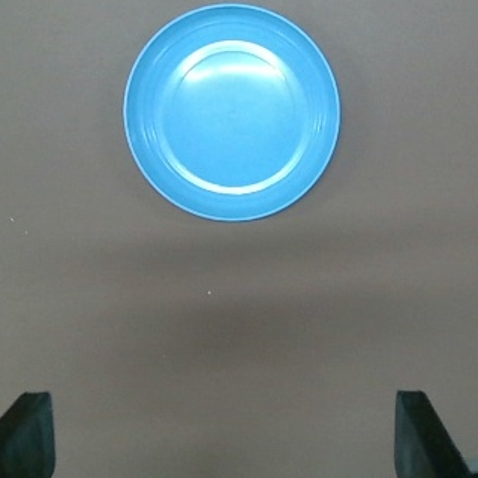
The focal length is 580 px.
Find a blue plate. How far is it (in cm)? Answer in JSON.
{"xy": [233, 107], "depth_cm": 54.9}
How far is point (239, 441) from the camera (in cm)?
60.0
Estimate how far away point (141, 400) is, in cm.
59.5
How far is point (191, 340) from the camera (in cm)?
58.6
